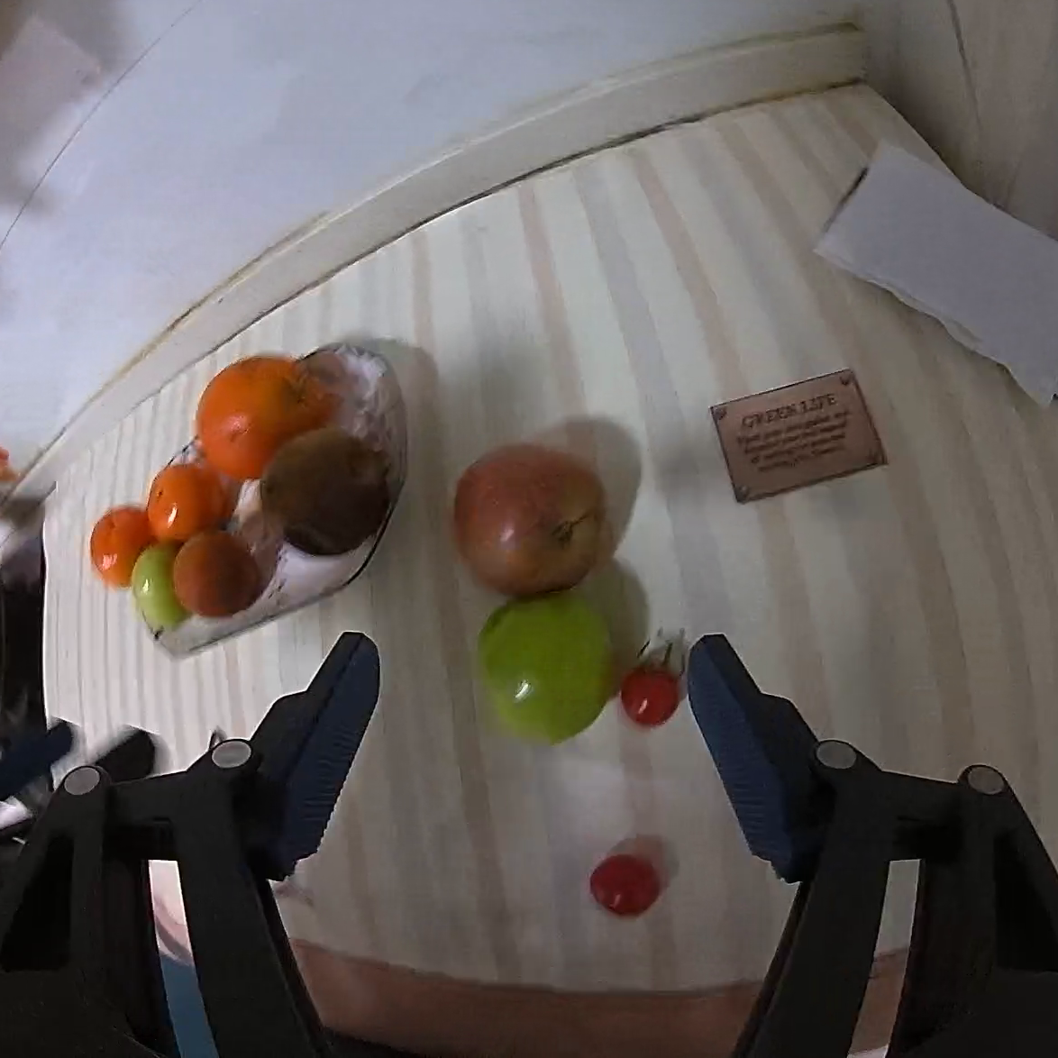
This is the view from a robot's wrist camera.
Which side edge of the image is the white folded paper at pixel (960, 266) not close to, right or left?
left
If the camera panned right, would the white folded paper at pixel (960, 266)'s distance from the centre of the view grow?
no
